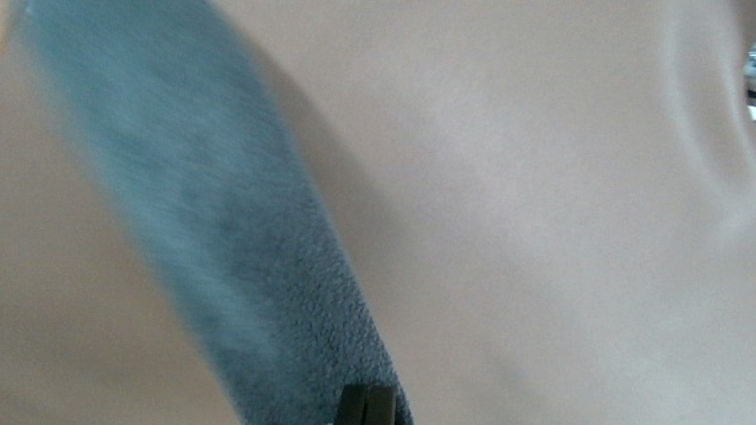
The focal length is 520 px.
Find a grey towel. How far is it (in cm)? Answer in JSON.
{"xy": [224, 221], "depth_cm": 21.3}
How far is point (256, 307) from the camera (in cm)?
20.4
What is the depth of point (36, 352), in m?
0.499
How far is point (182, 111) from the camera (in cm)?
23.3
